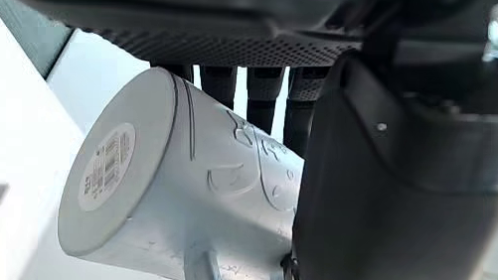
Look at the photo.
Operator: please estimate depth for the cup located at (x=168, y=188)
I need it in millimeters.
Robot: 74 mm
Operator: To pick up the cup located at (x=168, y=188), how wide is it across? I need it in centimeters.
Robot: 5.4 cm
